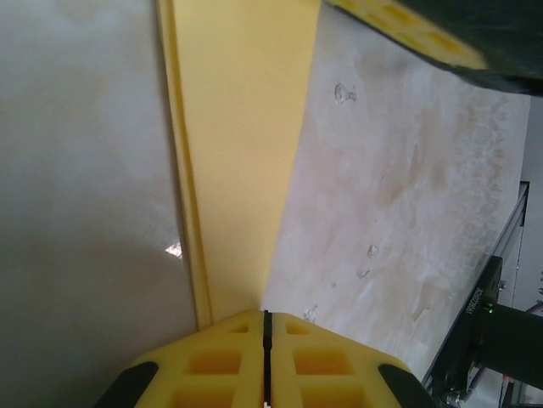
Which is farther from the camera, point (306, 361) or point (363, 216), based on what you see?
point (363, 216)

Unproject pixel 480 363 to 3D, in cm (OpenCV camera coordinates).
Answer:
(20.5, 14.9, 31.4)

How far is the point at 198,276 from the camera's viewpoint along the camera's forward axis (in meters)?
0.081

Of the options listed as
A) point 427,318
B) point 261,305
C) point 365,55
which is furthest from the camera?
point 427,318

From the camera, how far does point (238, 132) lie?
3.21 inches

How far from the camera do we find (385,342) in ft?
0.585

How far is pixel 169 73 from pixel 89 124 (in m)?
0.019

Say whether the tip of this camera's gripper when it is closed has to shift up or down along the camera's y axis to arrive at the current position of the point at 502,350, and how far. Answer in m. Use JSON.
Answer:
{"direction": "down", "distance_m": 0.095}

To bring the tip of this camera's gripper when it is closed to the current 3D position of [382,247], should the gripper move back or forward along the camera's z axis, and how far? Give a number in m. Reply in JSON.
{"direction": "forward", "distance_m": 0.063}

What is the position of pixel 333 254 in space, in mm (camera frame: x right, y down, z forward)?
(26, 18, 125)

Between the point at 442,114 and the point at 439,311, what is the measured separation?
0.147m

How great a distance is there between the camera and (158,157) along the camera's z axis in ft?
0.226

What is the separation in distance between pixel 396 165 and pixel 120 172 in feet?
0.418

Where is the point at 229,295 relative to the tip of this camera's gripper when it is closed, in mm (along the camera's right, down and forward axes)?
(-10, -11, -6)

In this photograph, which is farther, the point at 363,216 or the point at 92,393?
the point at 363,216

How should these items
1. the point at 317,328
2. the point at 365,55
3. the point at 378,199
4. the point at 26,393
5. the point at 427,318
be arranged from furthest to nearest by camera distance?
the point at 427,318 → the point at 378,199 → the point at 365,55 → the point at 317,328 → the point at 26,393

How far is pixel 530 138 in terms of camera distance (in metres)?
0.491

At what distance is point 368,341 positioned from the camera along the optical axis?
162 mm

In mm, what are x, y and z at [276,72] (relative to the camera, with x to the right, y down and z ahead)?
(3, -35, 87)

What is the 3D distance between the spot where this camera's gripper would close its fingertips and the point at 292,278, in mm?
20

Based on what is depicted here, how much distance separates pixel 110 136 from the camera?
0.062m

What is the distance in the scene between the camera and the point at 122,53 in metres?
0.061

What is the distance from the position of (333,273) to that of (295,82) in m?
0.071

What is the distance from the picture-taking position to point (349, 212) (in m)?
0.129

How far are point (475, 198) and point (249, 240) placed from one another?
26.2 centimetres

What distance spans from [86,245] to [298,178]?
0.062 m

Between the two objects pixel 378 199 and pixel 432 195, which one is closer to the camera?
pixel 378 199
